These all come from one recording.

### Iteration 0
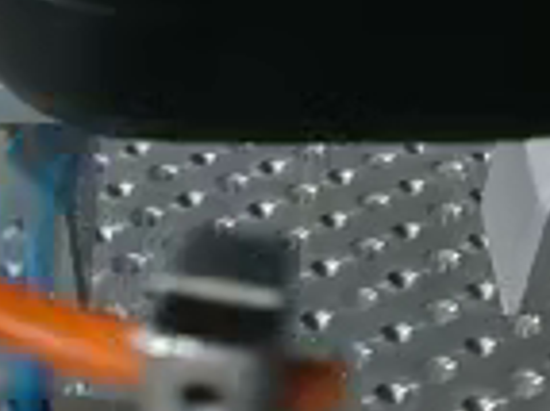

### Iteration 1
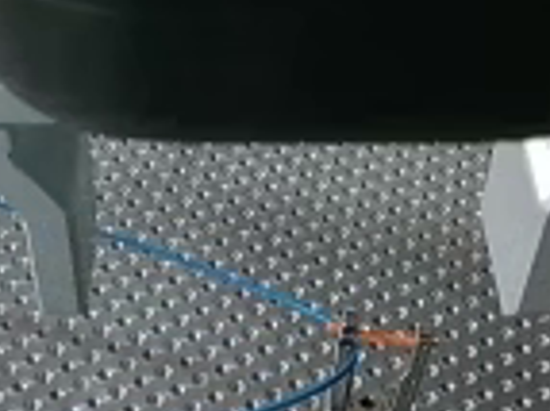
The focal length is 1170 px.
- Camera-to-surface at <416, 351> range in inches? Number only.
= 17.4
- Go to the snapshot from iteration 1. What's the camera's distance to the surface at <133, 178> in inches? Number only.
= 29.2
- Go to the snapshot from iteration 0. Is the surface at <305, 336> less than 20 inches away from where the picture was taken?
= yes
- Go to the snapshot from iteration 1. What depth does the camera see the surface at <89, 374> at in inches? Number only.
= 24.2
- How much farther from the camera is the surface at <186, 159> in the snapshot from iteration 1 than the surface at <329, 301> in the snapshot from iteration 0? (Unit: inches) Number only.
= 18.3
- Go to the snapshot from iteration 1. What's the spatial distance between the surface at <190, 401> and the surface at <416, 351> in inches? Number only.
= 7.8
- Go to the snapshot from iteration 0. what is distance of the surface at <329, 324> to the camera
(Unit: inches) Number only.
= 11.4
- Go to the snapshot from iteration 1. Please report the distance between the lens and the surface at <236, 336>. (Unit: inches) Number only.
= 25.5
